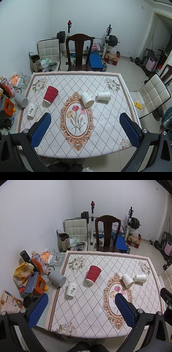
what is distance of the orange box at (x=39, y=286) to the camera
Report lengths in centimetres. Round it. Estimated at 45cm.
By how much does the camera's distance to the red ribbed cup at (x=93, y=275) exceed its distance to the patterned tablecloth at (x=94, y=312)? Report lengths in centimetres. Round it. The red ribbed cup at (x=93, y=275) sits 10cm further back.
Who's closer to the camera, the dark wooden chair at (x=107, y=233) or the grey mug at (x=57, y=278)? the grey mug
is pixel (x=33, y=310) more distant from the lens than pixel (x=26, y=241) no
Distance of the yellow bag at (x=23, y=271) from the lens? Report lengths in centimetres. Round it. It's 43cm away.
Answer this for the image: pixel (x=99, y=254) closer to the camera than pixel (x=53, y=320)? no
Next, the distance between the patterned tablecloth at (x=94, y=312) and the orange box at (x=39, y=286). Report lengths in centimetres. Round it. That's roughly 38cm.
